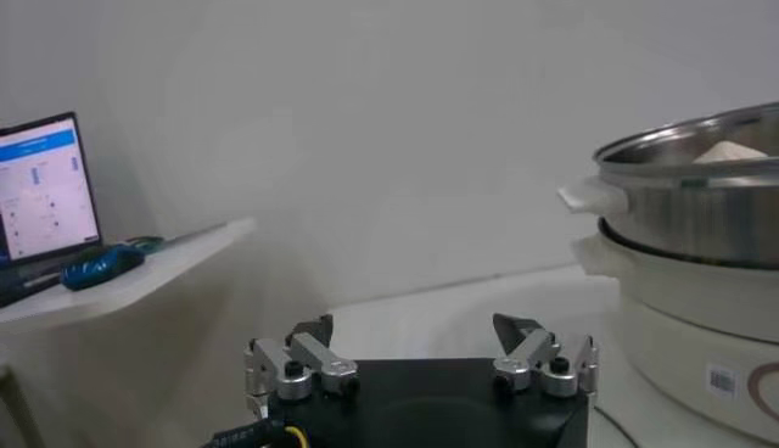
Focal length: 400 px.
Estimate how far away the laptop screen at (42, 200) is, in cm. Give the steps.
Real size ≈ 23.7 cm
Endpoints: (25, 123), (54, 254)
Size in pixels = √((54 - 25)² + (254 - 123)²) = 134 px
Distance from the camera = focal length · real size / size in pixels = 400 · 23.7 / 134 = 70.7 cm
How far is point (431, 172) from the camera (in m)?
0.693
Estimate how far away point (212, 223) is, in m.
0.776
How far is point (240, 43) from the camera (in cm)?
68.7
